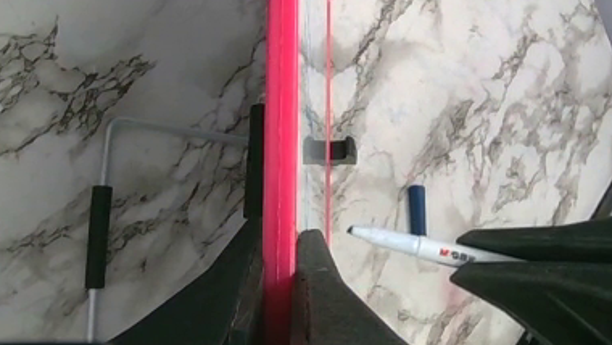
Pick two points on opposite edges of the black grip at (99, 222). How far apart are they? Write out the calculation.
Actual size: about 5.4 cm
Opposite edges: (94, 288), (102, 185)
Size in pixels = sqrt((102 - 94)^2 + (288 - 185)^2) = 103 px
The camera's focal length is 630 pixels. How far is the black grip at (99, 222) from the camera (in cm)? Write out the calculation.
Distance from the camera = focal length * actual size / size in pixels = 630 * 5.4 / 103 = 33.0 cm
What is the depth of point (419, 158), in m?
0.507
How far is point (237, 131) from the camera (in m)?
0.396
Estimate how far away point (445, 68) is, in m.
0.540
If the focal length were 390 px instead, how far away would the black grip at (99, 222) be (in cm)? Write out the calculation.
Distance from the camera = focal length * actual size / size in pixels = 390 * 5.4 / 103 = 20.4 cm
